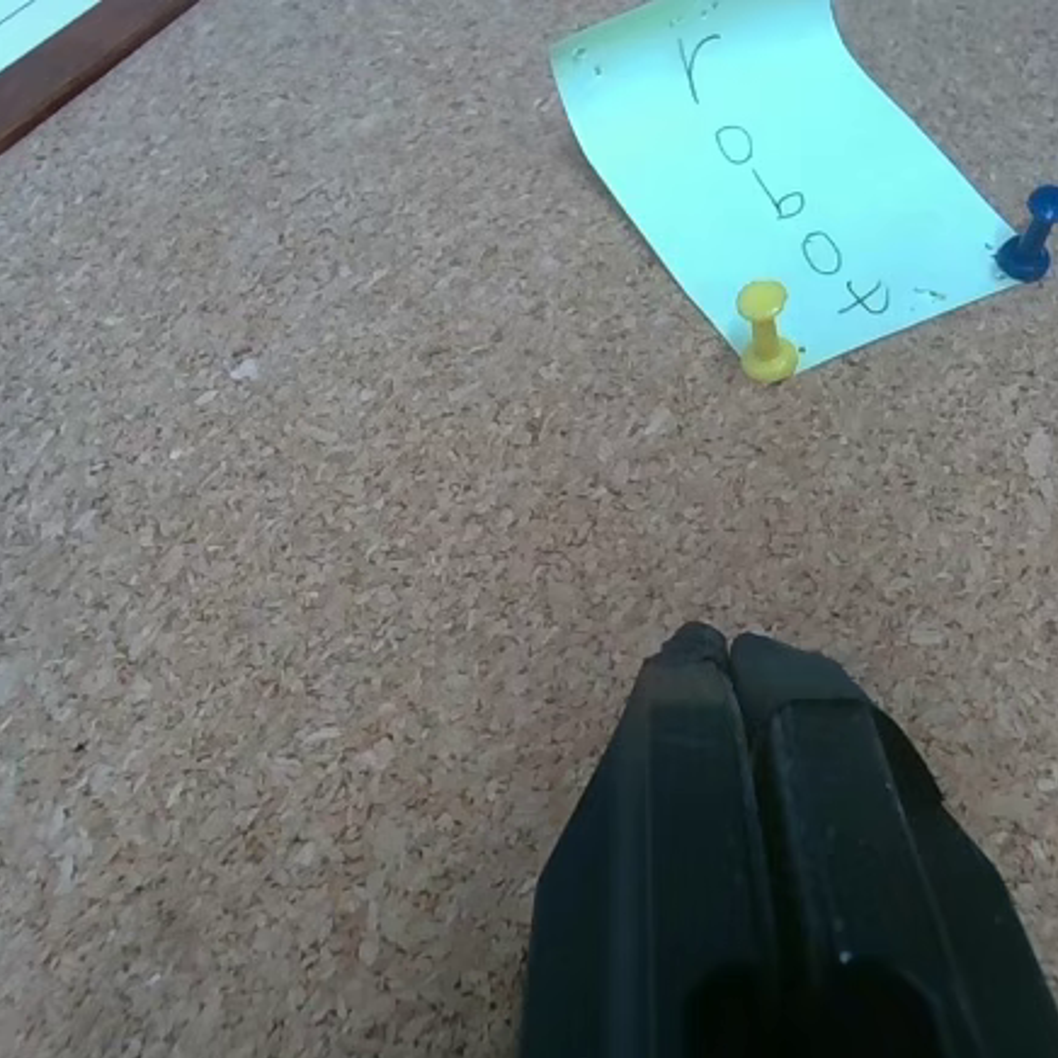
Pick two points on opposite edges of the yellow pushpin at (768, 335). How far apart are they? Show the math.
Physical size ~ 1.4 cm
Edges: (764, 279), (772, 381)
Apparent size = sqrt((772 - 764)**2 + (381 - 279)**2) = 102 px
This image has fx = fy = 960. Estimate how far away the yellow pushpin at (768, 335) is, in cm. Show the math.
Depth = focal length * physical size / apparent size = 960 * 1.4 / 102 = 13.2 cm
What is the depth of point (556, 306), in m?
0.143
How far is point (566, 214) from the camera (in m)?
0.157
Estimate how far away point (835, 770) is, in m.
0.070
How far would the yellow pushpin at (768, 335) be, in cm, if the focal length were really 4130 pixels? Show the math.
Depth = focal length * physical size / apparent size = 4130 * 1.4 / 102 = 56.7 cm
